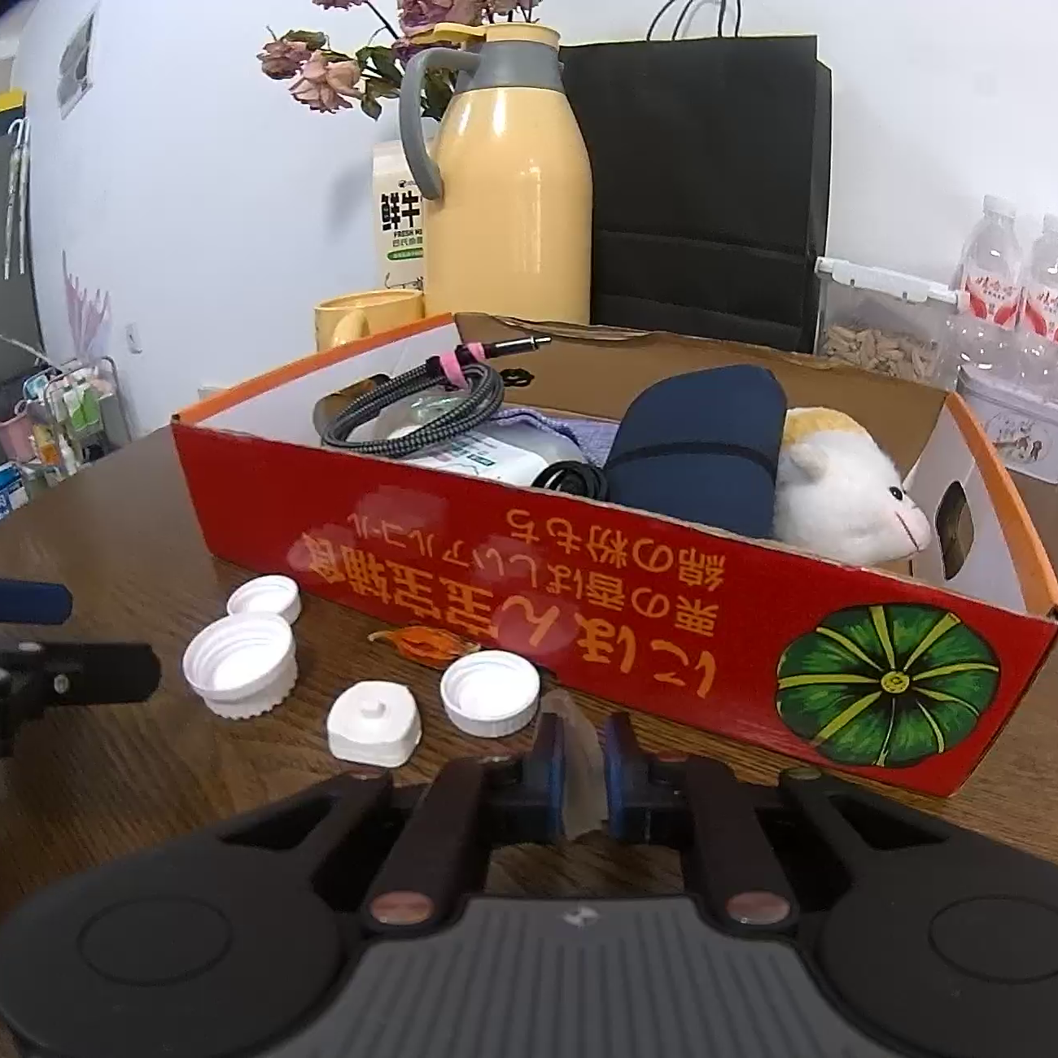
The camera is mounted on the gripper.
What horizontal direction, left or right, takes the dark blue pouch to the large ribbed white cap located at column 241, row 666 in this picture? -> left
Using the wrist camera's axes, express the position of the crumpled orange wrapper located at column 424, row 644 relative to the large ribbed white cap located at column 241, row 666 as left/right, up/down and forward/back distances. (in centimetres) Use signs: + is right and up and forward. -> (+5.8, +0.7, +2.3)
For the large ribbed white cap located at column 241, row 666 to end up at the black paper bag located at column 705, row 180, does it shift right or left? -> right
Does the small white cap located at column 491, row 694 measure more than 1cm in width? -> yes
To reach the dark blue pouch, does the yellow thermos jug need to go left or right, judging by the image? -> right
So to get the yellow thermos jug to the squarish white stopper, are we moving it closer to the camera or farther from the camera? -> closer
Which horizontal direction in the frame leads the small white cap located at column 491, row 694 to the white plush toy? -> right
